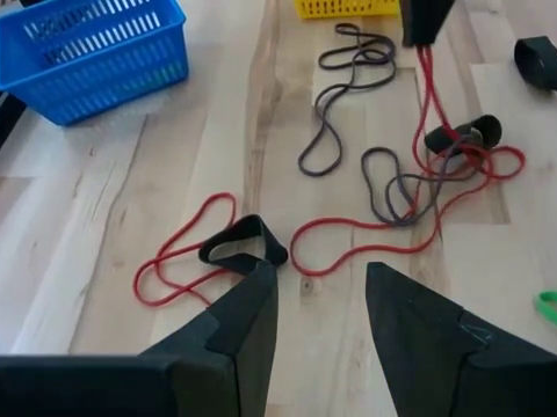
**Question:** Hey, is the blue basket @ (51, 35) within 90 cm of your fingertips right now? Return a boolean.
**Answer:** True

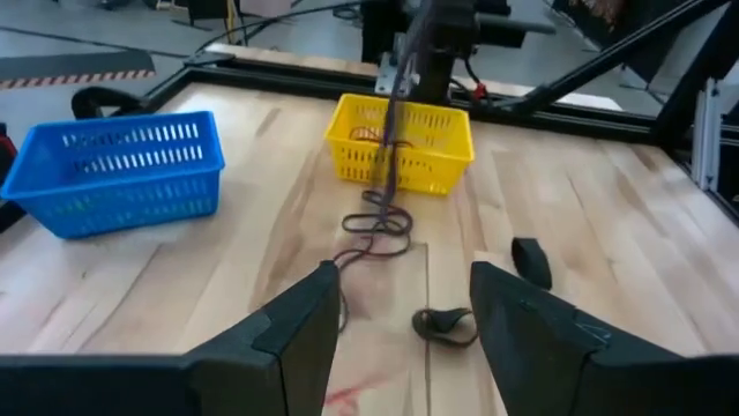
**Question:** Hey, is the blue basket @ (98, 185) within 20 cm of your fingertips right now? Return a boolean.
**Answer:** False

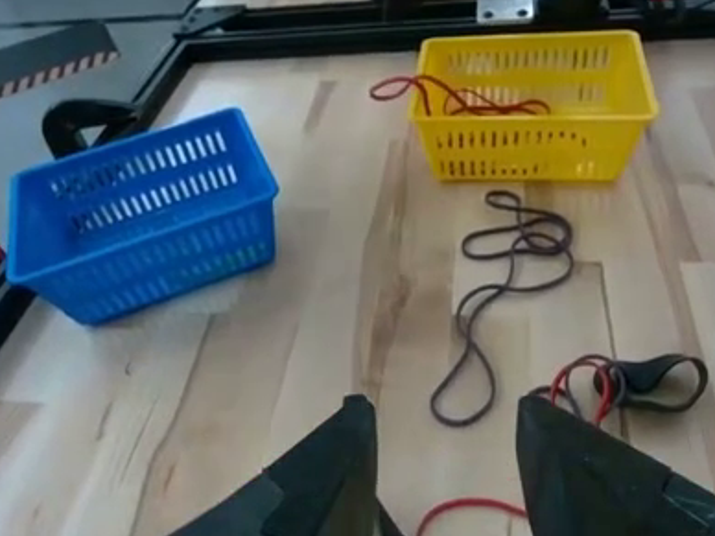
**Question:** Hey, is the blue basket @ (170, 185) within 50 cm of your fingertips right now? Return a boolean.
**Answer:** True

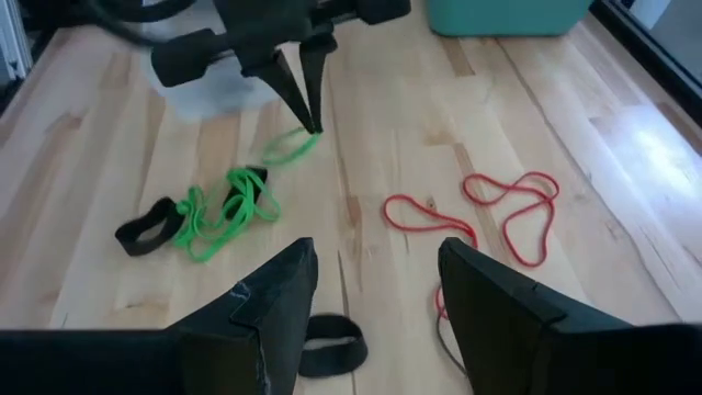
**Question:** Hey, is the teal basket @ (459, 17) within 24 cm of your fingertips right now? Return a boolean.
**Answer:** False

